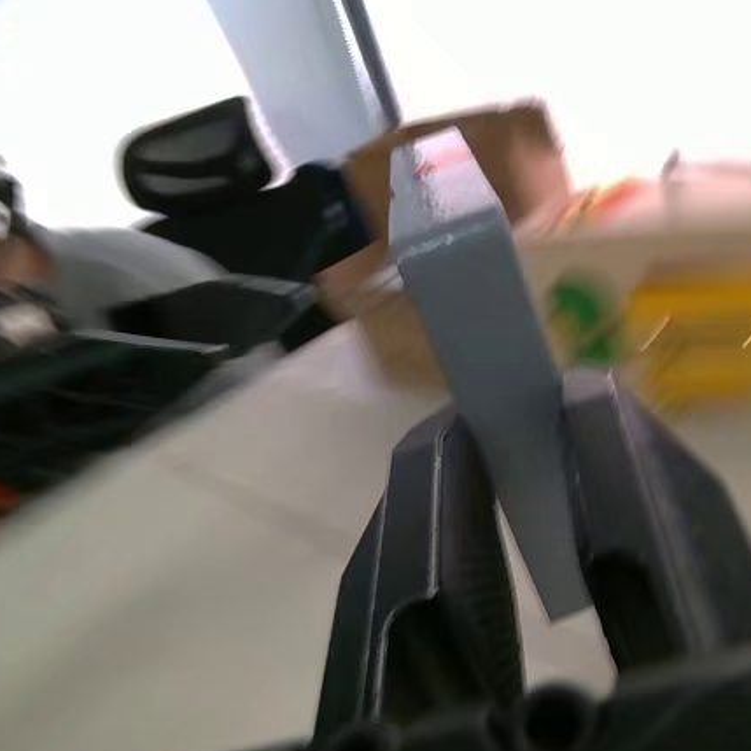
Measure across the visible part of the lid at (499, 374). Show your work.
True size ≈ 1.4 cm
Edges: (453, 393), (551, 354)
Apparent size = √((551 − 453)² + (393 − 354)²) = 105 px
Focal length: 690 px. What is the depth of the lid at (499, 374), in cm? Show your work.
Depth = focal length × true size ÷ apparent size = 690 × 1.4 ÷ 105 = 9.2 cm
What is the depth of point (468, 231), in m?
0.085
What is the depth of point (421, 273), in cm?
8.6
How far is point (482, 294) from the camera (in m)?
0.088
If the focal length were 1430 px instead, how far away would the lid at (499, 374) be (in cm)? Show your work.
Depth = focal length × true size ÷ apparent size = 1430 × 1.4 ÷ 105 = 19.1 cm
